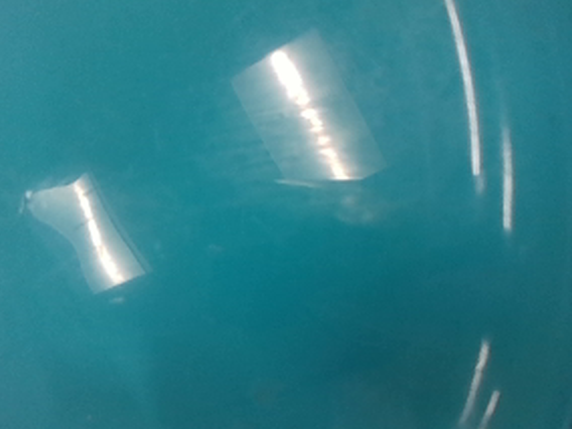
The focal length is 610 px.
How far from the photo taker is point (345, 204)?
0.254ft

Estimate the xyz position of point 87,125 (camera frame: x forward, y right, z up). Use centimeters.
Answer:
(9.2, -3.0, 1.3)

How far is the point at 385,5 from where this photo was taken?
0.241 feet

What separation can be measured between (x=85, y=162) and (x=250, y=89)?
0.029 metres

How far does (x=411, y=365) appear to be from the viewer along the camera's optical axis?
0.253 feet

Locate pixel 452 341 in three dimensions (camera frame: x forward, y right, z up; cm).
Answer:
(7.5, 2.0, -1.5)

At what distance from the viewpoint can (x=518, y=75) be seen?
2.59 inches

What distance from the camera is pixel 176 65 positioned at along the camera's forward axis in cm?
8.6

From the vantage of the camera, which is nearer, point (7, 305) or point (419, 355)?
point (419, 355)

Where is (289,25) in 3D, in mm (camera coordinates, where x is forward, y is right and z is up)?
(79, 0, 24)

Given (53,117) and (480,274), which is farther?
(53,117)

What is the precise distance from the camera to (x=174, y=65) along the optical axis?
86 mm

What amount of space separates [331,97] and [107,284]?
45 mm

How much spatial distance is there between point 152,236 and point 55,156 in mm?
21

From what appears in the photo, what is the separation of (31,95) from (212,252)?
3.9 cm

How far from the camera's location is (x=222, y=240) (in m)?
0.085

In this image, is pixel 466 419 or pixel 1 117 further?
pixel 1 117

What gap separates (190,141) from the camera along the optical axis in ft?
0.282

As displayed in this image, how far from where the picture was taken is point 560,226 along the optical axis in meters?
0.066

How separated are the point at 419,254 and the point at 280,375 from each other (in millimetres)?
26

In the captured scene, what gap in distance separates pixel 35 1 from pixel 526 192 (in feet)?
0.248
